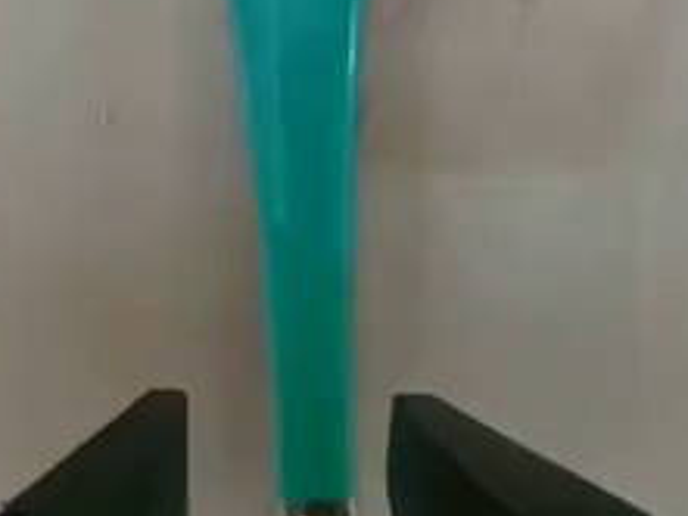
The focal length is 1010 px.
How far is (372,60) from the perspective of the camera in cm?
11.6

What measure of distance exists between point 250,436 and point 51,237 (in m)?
0.033

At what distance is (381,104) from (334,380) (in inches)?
1.24

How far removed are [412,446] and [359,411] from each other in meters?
0.020

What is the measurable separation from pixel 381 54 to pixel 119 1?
3.0 cm

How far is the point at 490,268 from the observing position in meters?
0.118

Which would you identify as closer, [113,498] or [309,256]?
[113,498]

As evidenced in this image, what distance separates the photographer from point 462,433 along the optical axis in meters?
0.097

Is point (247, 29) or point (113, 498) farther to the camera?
point (247, 29)

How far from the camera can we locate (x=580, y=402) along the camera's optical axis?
0.394 feet

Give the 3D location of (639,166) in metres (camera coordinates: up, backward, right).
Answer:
(0.010, -0.118, 0.032)

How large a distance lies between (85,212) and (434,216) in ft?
0.132

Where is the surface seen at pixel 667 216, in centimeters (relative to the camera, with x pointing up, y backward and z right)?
(0.5, -11.8, 3.5)

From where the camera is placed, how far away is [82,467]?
0.082 meters

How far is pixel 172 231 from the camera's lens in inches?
4.58

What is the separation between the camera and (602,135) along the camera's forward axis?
117mm

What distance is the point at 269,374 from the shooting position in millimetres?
118

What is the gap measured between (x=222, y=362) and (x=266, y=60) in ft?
0.116

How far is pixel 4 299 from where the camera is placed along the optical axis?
4.58 inches

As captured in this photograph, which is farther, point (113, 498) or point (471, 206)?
point (471, 206)

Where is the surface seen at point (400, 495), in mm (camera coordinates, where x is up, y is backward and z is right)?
(-24, -104, 5)
